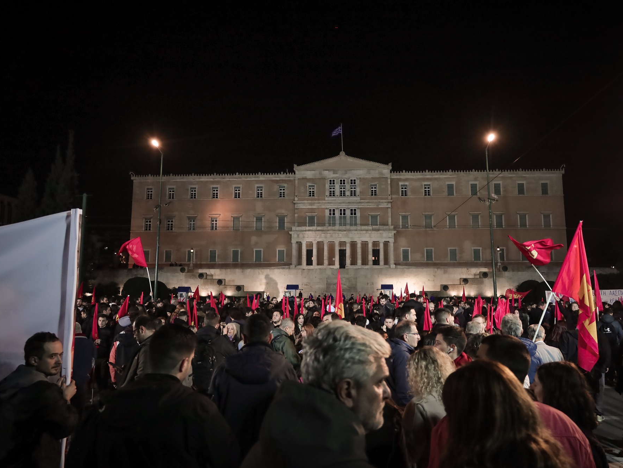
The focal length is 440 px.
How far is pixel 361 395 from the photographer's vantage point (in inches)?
64.8

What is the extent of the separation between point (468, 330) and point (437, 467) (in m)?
3.56

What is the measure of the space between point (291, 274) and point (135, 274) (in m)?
14.2

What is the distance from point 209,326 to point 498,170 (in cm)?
4726

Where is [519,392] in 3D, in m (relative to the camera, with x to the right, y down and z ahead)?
(0.86, 0.66, 1.80)

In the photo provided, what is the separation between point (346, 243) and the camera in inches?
1858

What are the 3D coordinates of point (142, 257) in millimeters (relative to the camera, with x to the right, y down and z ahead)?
(-6138, 840, 16197)

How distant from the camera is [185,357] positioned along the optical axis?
2.48 m

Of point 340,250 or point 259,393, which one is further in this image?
point 340,250

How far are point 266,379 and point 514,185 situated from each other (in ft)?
162

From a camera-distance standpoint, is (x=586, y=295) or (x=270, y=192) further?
(x=270, y=192)

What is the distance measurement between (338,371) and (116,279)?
141 ft

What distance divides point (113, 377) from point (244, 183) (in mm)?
43773

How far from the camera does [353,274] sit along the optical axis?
40.8 metres

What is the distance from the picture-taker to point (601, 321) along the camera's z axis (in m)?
8.34

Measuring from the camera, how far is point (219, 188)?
49.6 metres

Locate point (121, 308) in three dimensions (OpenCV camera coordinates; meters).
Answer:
(-4.28, 1.68, 10.06)

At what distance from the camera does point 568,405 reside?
278cm

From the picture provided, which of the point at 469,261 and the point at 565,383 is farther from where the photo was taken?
the point at 469,261

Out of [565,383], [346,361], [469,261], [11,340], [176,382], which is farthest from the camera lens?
[469,261]

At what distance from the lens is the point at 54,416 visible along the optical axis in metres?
2.75

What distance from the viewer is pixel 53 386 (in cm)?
281

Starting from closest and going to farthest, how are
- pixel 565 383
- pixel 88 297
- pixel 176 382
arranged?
pixel 176 382, pixel 565 383, pixel 88 297
